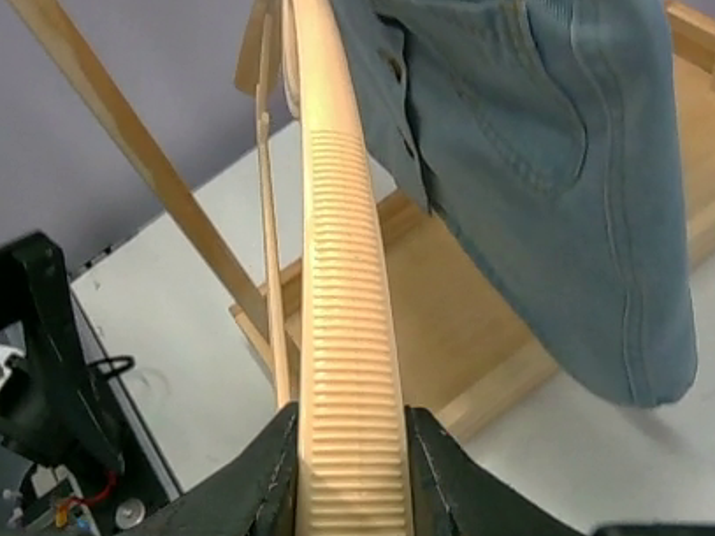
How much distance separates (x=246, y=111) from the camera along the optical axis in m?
0.901

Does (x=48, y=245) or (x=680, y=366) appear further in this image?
(x=680, y=366)

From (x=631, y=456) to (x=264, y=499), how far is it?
20.57 inches

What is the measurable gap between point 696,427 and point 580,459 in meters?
0.095

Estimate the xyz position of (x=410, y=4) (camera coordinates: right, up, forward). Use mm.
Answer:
(22, 111, 301)

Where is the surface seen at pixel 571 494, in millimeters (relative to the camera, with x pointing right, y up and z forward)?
(171, -181, 537)

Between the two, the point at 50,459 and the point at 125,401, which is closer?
the point at 50,459

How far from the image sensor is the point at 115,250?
880 millimetres

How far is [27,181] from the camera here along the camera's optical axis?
2.592 feet

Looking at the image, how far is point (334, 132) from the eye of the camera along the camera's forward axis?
0.157 metres

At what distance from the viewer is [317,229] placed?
0.137m

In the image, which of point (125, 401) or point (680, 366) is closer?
point (680, 366)

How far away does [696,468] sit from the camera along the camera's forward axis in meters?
0.524

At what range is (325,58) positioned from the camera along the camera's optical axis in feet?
0.576

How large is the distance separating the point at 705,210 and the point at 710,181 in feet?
0.288

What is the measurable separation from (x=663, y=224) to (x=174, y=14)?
63.9cm

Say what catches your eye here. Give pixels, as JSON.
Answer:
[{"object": "bare wooden hanger", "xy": [346, 343]}]

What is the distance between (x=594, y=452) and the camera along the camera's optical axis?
1.810 ft
